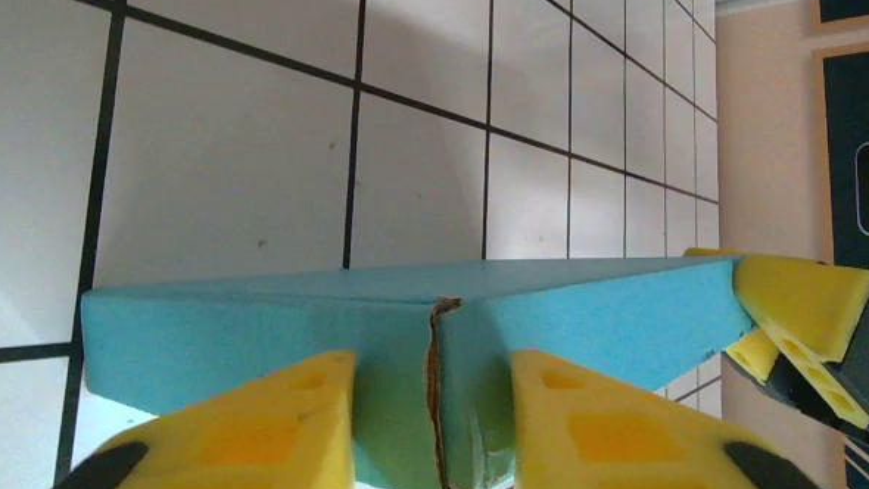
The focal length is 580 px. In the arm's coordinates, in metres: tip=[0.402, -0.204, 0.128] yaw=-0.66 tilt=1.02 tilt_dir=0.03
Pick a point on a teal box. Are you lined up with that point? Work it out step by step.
Teal box: at (432, 333)
Where the gripper would land if lowered vertically: (427, 380)
Error right in the picture ≈ -0.010 m
Error up in the picture ≈ 0.010 m
Picture right, in the arm's axes = (cos(yaw), sin(yaw)) = (cos(-0.66), sin(-0.66)) = (0.790, -0.613)
Picture up, in the arm's axes = (-sin(yaw), cos(yaw)) = (0.613, 0.790)
Move = error right × picture right + error up × picture up = -0.010 × (0.790, -0.613) + 0.010 × (0.613, 0.790) = (-0.002, 0.014) m
Goal = tip + move = (0.402, -0.204) + (-0.002, 0.014) = (0.400, -0.190) m
Length of the move = √((-0.002)² + 0.014²) = 0.014 m
Lined up (within 0.02 m)? 0.014 < 0.02, so yes
